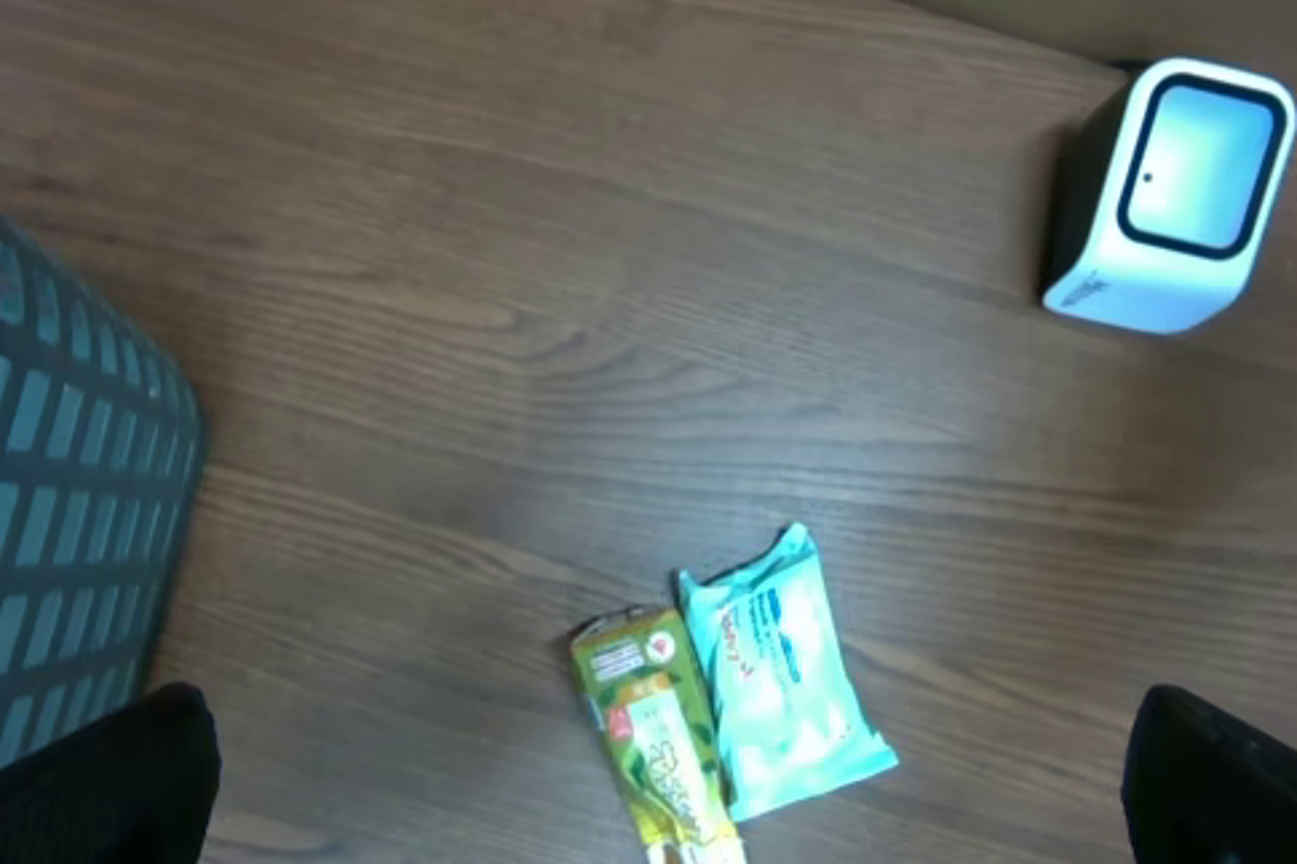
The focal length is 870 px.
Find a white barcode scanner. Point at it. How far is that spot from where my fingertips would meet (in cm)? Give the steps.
Where the fingertips would meet: pixel (649, 736), depth ≈ 9.5 cm
White barcode scanner: pixel (1177, 148), depth ≈ 43.8 cm
Forward = object depth − fingertip depth = 43.8 − 9.5 = 34.3 cm
Right of the fingertips ≈ 26.5 cm
Down from the fingertips ≈ -17.6 cm
Straight-line distance = √(forward² + right² + down²) = √(34.3² + 26.5² + (-17.6)²) = 46.8 cm
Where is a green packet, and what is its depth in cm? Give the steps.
Position in the image: (632, 654)
Edges: (615, 774), (716, 738)
Size in pixels = √((716 − 615)² + (774 − 738)²) = 107 px
Actual size ≈ 5.1 cm
Depth = focal length × actual size ÷ size in pixels = 870 × 5.1 ÷ 107 = 41.5 cm
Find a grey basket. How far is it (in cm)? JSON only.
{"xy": [1, 440], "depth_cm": 25.4}
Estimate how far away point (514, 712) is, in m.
0.45
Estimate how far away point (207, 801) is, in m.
0.10
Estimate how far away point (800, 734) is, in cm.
42.8
